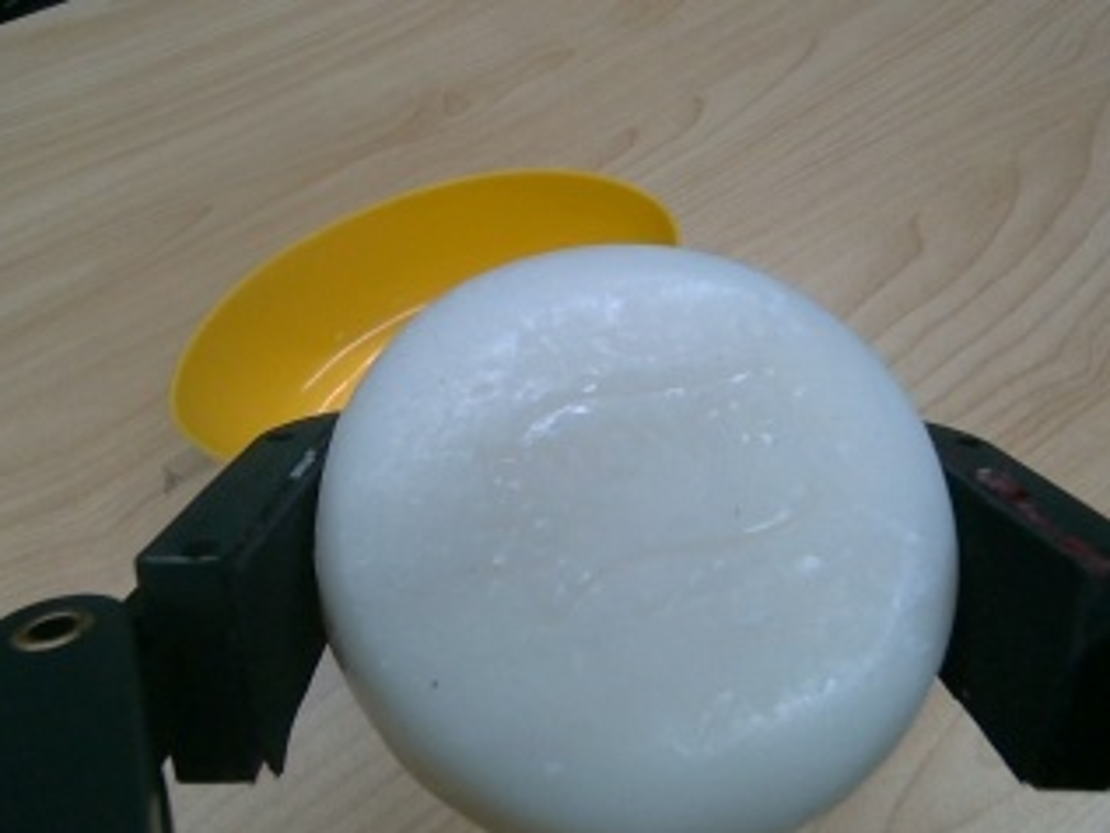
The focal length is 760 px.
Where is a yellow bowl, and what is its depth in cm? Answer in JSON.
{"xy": [372, 299], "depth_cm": 20.4}
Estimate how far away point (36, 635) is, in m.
0.07
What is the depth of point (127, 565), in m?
0.21
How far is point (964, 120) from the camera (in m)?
0.29
